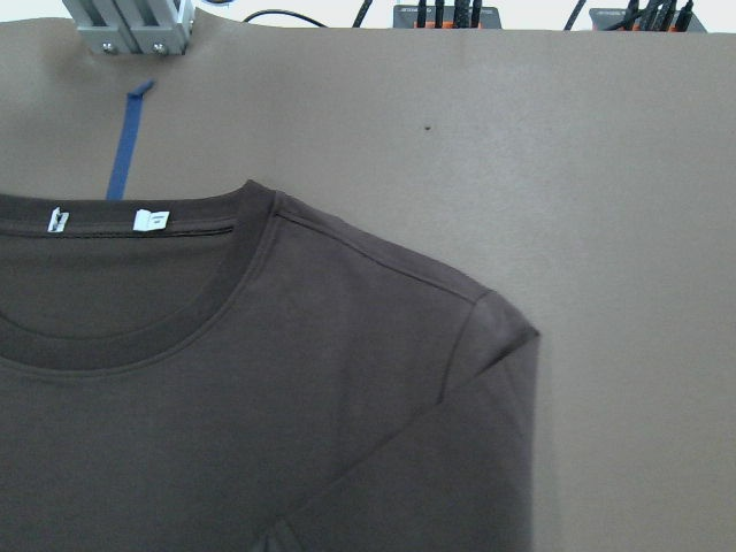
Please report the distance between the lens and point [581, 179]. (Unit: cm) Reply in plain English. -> Point [581, 179] is at a depth of 31.9 centimetres.
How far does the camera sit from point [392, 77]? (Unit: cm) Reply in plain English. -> Point [392, 77] is at a depth of 34.6 centimetres.
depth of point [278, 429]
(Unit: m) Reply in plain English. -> Point [278, 429] sits 0.272 metres from the camera.
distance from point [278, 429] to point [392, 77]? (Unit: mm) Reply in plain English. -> The distance from point [278, 429] to point [392, 77] is 229 millimetres.
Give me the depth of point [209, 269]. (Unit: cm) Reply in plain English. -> From the viewpoint of this photo, point [209, 269] is 30.2 centimetres away.
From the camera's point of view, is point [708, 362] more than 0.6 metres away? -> No
